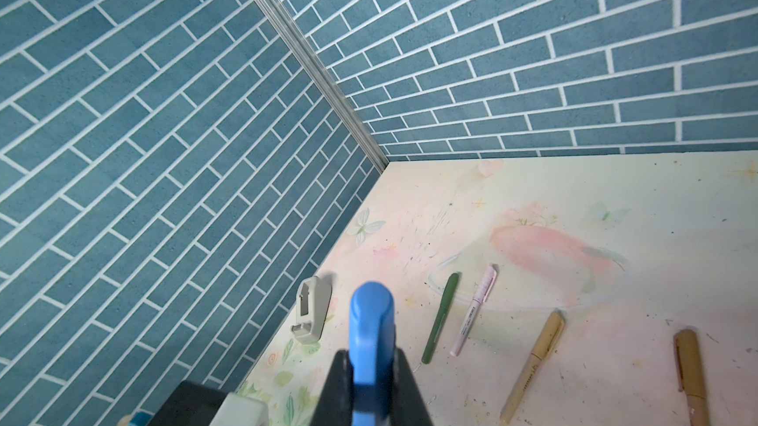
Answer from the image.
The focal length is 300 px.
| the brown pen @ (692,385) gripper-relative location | Right: 30.7 centimetres, down: 18.3 centimetres, forward: 10.6 centimetres. |
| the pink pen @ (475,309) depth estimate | 44.1 centimetres. |
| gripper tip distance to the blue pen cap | 2.5 centimetres. |
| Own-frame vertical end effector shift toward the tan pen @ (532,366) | Down. |
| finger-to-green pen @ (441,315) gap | 40.6 centimetres. |
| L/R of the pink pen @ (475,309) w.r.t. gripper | Right. |
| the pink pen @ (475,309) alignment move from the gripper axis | Right: 16.6 centimetres, down: 25.3 centimetres. |
